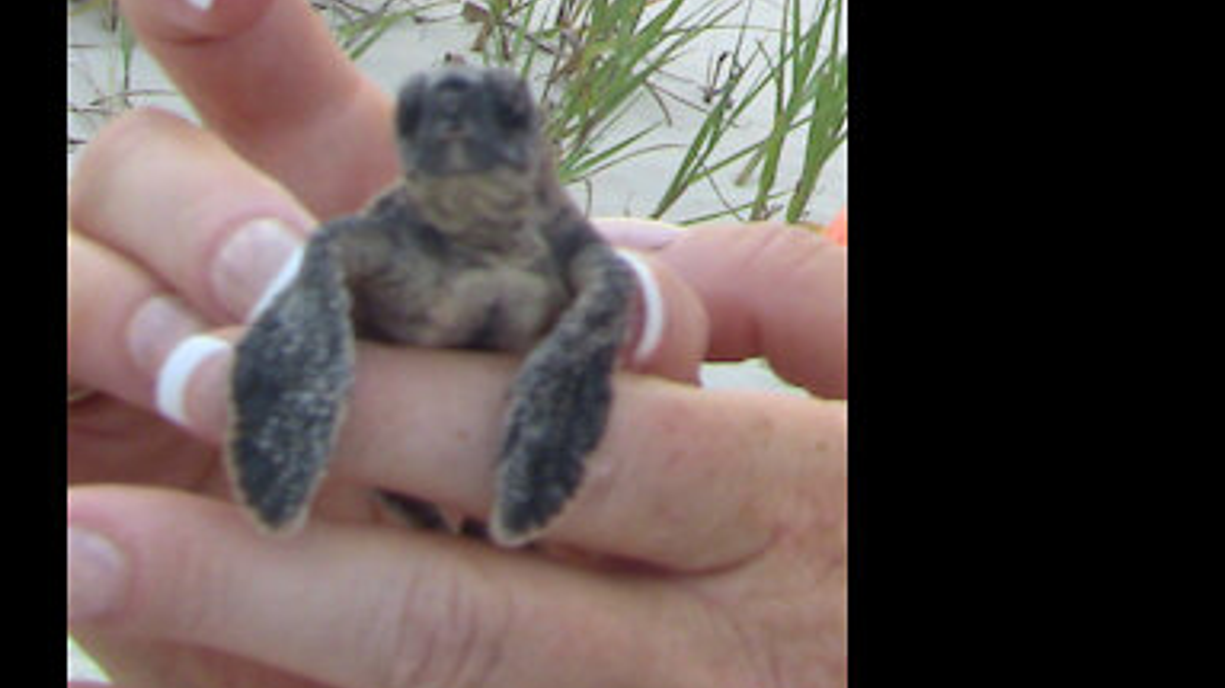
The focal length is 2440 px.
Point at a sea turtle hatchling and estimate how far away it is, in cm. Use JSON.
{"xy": [446, 292], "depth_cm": 27.6}
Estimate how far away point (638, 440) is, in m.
0.301
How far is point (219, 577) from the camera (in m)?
0.293
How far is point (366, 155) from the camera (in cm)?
36.3
